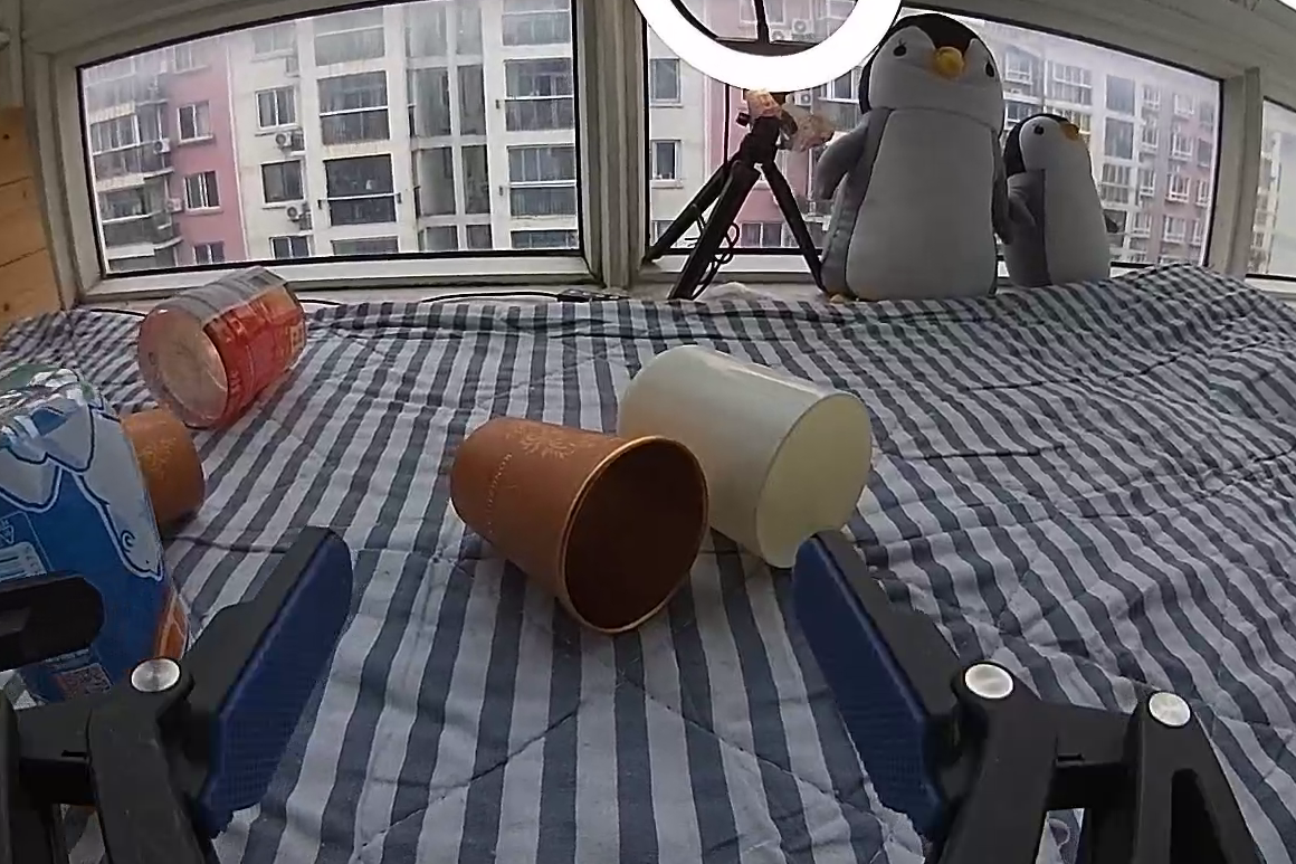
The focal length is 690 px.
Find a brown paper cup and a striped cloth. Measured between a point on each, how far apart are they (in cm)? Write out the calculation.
Brown paper cup: at (607, 516), depth ≈ 26.5 cm
Striped cloth: at (731, 839), depth ≈ 14.5 cm
Offset in the image plane ≈ 7.0 cm
Depth offset = 26.5 - 14.5 = 12.0 cm
Distance = √(offset in the image plane² + depth offset²) = √(7.0² + 12.0²) = 13.9 cm
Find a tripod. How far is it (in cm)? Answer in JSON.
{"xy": [724, 189], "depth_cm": 56.3}
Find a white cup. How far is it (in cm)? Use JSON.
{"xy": [780, 446], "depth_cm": 23.2}
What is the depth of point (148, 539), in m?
0.147
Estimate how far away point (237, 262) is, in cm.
75.6
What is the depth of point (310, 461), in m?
0.352
